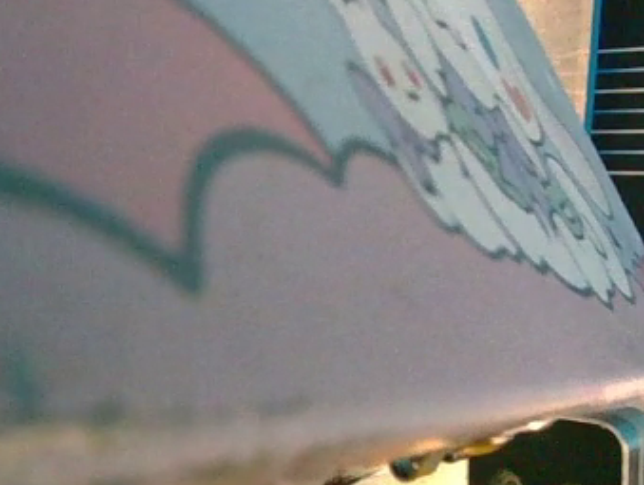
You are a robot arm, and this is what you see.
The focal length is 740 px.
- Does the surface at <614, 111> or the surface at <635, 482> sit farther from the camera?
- That would be the surface at <614, 111>.
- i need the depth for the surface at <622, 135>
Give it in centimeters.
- Estimated at 66.8 centimeters.
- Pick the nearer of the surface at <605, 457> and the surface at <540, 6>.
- It looks like the surface at <605, 457> is nearer.
